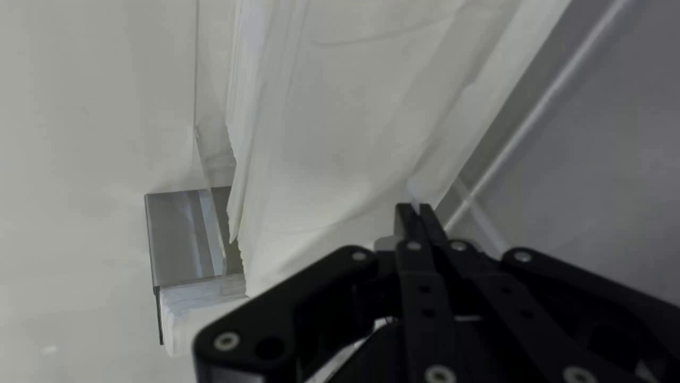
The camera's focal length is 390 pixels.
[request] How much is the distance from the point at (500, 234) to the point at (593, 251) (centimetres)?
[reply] 5.2cm.
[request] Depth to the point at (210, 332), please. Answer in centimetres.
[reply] 8.8cm.
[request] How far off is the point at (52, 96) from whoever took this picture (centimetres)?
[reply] 30.5cm.
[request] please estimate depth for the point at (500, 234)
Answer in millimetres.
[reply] 229mm.
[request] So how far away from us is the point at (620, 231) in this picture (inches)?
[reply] 6.8in.
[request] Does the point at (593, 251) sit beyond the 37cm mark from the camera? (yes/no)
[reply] No.
